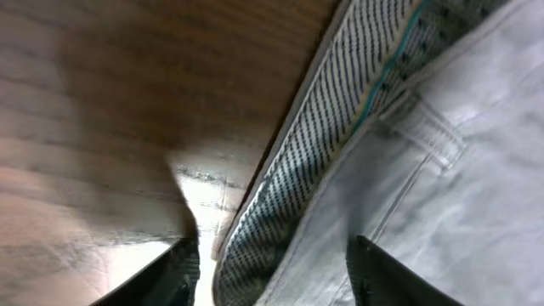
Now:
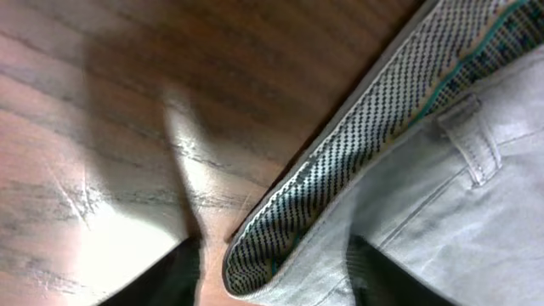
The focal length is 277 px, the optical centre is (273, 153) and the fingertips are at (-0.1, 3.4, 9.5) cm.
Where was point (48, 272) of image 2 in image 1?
out of view
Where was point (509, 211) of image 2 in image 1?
[488, 188]
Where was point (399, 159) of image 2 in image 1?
[356, 161]
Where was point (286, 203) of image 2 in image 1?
[256, 222]
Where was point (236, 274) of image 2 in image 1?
[228, 298]
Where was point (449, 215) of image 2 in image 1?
[426, 203]
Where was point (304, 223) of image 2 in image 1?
[279, 236]
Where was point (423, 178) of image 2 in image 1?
[388, 173]
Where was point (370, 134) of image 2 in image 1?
[316, 147]
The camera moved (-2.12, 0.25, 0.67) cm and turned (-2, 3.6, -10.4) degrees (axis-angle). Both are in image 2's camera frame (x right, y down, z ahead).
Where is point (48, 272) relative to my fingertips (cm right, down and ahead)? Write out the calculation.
Same point in image 1: out of view, so can't triangulate
Depth by eye ≈ 8.9 cm
Right of the camera ≈ -7.4 cm
Down from the camera ≈ 3.9 cm
From the fingertips = (right, down, depth) - fingertips = (-7.4, 3.9, 8.9) - (-0.1, 3.4, 9.5) = (-7.3, 0.5, -0.6) cm
Between the fingers? no
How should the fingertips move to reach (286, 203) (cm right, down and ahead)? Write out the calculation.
Same point in image 1: (256, 222)
Lens distortion: small
With the camera's turn undone = (256, 222) rotated by (2, -3.6, 10.4) degrees = (227, 207)
Shift in x = 227 - 286 = -59 px
Pixels from centre = 227 - 273 = -46 px
Depth = (focal length * move right - pixels from centre * move ahead) / shift = (277 * (-2.12) - (-46) * 0.67) / (-59) = (-587.24 - (-30.82)) / (-59) = -556.42 / (-59) = 9.4 cm
Right of the camera = (x - centre x) * depth / focal length = (286 - 273) * 9.4 / 277 = 0.4 cm
Down from the camera = (y - centre y) * depth / focal length = (203 - 153) * 9.4 / 277 = 1.7 cm
From the fingertips = (right, down, depth) - fingertips = (0.4, 1.7, 9.4) - (-0.1, 3.4, 9.5) = (0.5, -1.7, -0.1) cm
Between the fingers? maybe
